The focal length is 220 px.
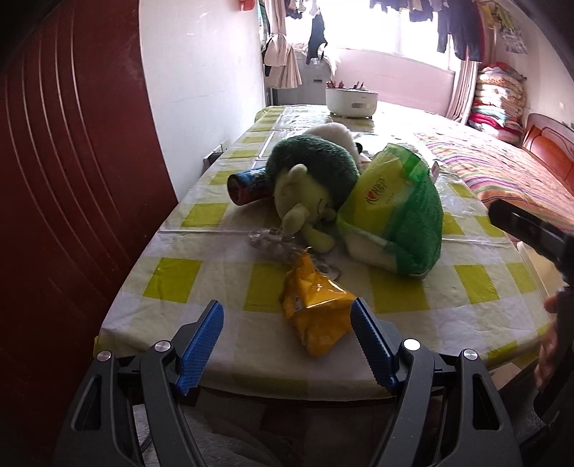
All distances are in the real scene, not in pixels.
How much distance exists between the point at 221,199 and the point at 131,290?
17.9cm

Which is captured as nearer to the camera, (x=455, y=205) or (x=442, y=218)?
(x=442, y=218)

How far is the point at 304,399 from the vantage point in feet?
0.441

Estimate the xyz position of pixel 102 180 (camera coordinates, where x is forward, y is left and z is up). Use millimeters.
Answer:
(197, 233, 80)

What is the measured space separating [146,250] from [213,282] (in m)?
0.114

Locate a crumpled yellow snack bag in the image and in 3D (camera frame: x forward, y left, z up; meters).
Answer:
[316,309], at (0.128, -0.018, -0.039)

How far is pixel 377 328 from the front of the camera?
0.085 m

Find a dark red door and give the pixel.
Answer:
(72, 180)

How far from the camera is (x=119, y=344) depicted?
0.498 feet

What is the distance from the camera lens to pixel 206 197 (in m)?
0.316

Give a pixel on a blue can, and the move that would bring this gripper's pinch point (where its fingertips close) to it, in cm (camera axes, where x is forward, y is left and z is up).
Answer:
(248,185), offset (12.4, 4.6, 10.5)

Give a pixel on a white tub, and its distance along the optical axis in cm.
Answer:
[352,102], 66.9 cm

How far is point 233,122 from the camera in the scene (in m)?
0.948

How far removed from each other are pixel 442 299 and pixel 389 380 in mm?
158

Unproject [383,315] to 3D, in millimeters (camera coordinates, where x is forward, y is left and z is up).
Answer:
(166, -82, -60)

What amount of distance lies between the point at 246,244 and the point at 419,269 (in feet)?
0.580

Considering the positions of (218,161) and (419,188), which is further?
(218,161)

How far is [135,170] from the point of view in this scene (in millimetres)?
253

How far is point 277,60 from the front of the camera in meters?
1.268

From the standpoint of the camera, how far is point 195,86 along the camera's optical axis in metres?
0.570

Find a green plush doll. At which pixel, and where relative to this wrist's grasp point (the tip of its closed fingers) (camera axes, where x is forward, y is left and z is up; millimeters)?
(309, 180), offset (73, -21, 96)

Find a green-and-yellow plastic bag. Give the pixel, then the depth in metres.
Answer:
(398, 216), 0.181 metres

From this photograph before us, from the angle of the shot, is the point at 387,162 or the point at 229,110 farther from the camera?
the point at 229,110
